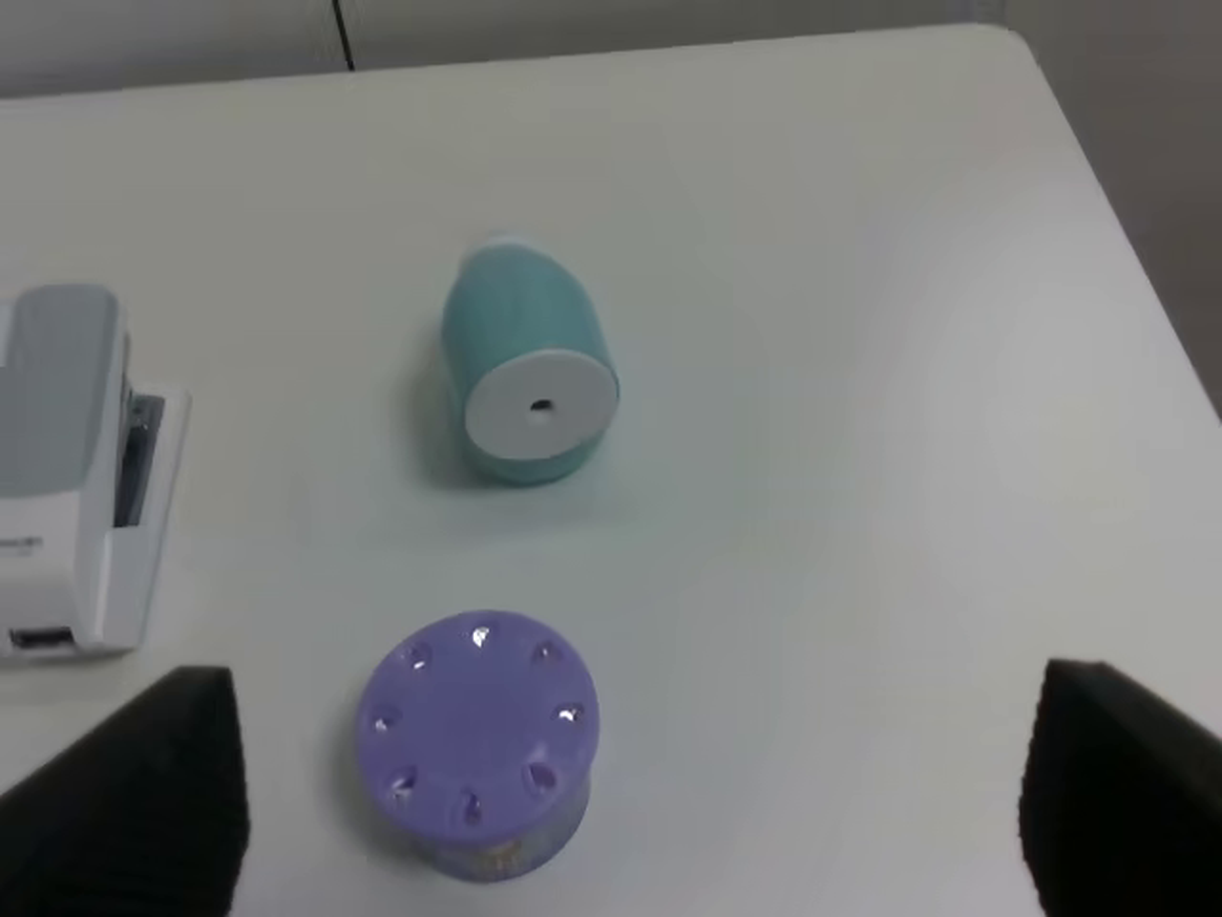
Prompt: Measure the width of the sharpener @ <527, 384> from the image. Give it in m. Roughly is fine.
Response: 0.06 m

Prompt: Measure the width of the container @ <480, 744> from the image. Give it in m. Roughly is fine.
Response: 0.07 m

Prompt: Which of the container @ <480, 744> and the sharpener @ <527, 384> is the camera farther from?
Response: the sharpener

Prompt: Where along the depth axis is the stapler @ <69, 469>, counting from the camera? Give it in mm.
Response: 408 mm

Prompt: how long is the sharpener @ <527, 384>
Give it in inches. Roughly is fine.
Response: 4 in

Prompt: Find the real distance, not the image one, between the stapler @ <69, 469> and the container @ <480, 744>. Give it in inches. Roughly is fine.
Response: 7 in

